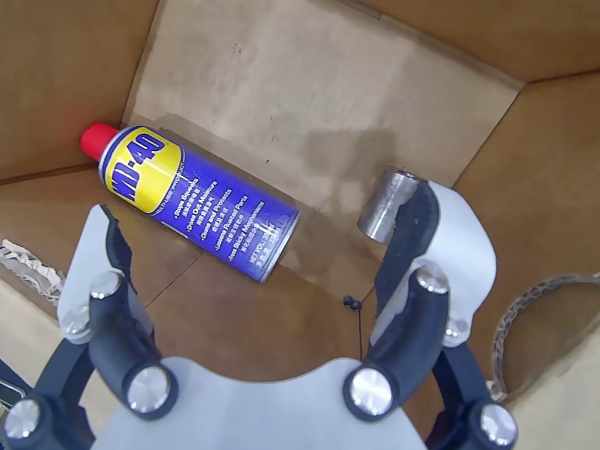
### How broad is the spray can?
~6.1cm

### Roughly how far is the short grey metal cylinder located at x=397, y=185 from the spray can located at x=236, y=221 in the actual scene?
~11.5cm

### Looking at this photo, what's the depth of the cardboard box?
~16.1cm

